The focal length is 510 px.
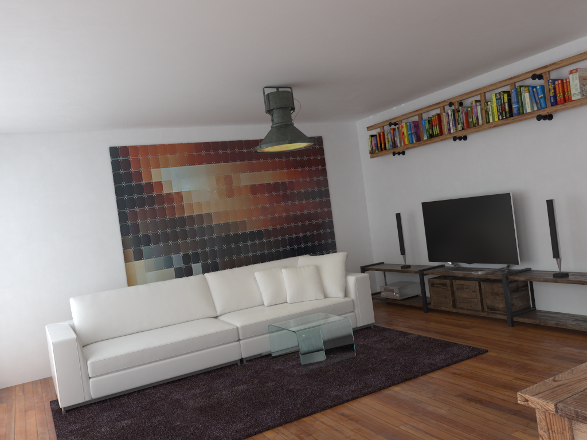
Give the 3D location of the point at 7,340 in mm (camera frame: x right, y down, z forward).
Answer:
(-2836, 1195, 5036)

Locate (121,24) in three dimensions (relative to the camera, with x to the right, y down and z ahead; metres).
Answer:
(-0.95, -1.08, 2.82)

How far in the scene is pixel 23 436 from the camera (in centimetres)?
366

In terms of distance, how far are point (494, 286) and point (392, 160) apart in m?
2.23

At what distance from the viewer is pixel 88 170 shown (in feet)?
17.9

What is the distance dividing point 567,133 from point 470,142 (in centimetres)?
108

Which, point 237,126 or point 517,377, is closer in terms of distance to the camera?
point 517,377

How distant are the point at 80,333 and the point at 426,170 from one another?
415cm

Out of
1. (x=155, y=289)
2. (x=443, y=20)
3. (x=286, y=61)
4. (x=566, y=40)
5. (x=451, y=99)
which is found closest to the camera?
(x=443, y=20)

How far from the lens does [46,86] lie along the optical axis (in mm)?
3740

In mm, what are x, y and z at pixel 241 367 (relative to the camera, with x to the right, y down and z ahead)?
(-474, 1334, 4596)

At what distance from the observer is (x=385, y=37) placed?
363 centimetres

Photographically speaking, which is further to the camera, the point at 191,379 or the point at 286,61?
the point at 191,379

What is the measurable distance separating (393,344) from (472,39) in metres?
2.70

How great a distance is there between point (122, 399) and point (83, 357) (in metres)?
0.47

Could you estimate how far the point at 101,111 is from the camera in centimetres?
471

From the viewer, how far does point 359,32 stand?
11.3ft

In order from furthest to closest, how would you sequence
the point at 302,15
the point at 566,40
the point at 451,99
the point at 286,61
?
1. the point at 451,99
2. the point at 566,40
3. the point at 286,61
4. the point at 302,15

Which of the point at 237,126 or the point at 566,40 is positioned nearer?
the point at 566,40

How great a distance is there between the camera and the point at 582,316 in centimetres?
456

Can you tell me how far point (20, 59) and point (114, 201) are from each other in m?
2.58

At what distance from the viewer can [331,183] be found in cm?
694

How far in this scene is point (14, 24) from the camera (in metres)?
2.64
